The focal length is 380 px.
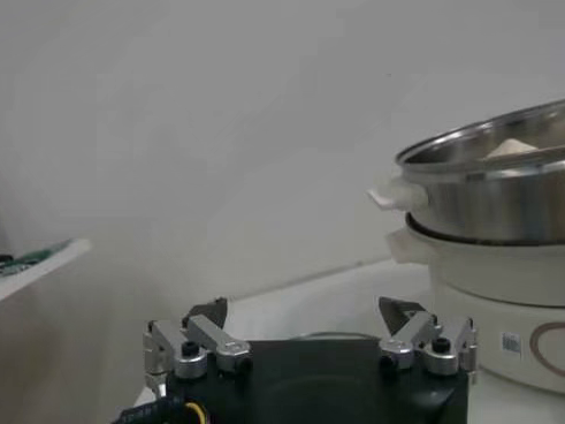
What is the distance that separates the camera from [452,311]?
37.5 cm

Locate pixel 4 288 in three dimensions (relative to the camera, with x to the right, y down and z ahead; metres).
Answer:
(-0.341, 0.094, 0.459)

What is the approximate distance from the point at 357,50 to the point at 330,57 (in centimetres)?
4.6

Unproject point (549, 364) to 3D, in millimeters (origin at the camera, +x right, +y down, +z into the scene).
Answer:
(217, 124, 302)

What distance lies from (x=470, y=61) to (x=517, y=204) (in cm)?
46.6

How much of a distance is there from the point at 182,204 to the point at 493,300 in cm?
54.9

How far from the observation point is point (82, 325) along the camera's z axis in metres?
0.778

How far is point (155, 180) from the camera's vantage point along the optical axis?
28.01 inches

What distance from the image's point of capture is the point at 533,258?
0.288 metres

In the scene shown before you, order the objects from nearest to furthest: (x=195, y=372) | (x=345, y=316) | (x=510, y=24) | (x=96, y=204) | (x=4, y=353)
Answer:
(x=195, y=372)
(x=345, y=316)
(x=510, y=24)
(x=96, y=204)
(x=4, y=353)

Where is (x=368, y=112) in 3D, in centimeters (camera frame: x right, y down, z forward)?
(15.3, -17.6, 67.0)

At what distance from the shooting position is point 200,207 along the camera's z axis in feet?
2.360

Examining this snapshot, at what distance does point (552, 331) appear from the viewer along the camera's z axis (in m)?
0.294

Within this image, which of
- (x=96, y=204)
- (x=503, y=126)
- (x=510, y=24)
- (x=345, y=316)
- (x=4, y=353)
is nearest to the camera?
(x=503, y=126)

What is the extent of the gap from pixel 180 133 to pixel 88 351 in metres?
0.501

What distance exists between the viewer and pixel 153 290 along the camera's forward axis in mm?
758

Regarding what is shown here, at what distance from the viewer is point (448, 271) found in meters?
0.363

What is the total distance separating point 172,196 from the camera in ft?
2.351

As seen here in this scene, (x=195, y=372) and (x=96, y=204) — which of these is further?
(x=96, y=204)

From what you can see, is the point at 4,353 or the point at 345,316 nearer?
the point at 345,316

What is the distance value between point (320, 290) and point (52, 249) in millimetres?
438

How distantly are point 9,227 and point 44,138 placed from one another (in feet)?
0.640

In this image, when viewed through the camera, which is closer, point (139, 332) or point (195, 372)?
point (195, 372)
